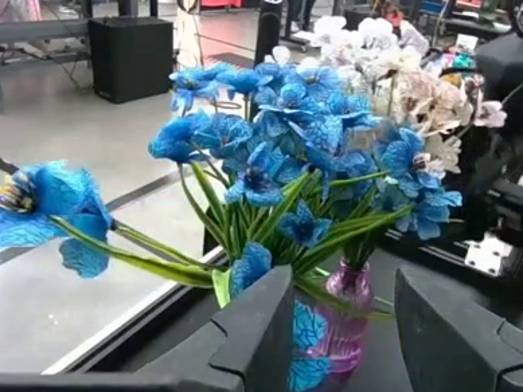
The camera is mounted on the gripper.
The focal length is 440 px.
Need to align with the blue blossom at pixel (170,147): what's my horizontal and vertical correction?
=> 8.4 cm left, 1.0 cm up
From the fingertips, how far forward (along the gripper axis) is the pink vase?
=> 28.3 cm
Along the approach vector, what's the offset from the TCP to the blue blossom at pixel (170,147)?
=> 13.0 cm
